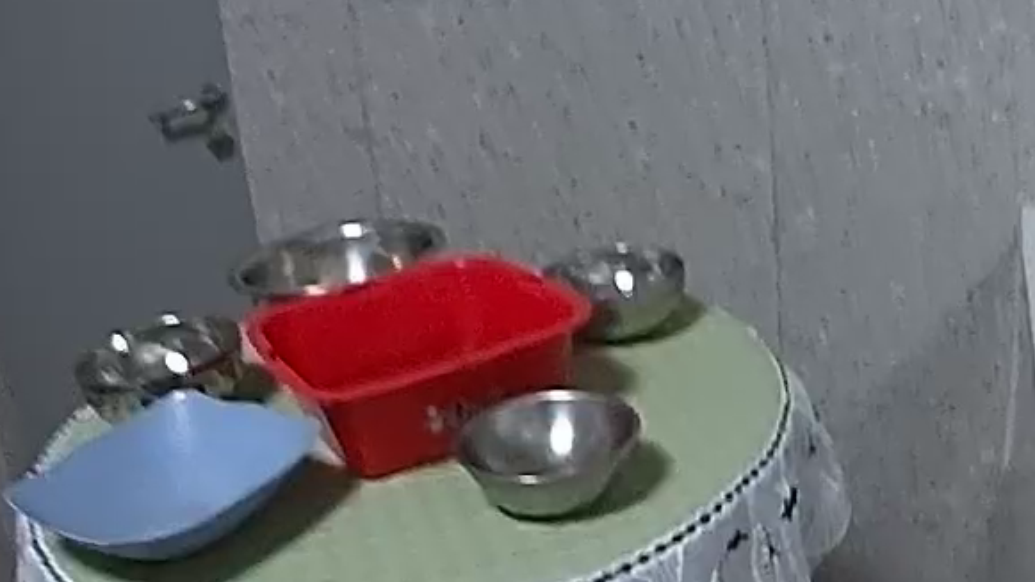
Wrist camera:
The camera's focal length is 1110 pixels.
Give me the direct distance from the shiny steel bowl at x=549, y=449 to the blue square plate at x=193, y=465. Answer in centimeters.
26.2 centimeters
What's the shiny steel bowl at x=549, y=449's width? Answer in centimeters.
10.3 centimeters
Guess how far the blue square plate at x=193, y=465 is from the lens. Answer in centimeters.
75.6 centimeters
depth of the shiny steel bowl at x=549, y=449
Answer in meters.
0.681 meters
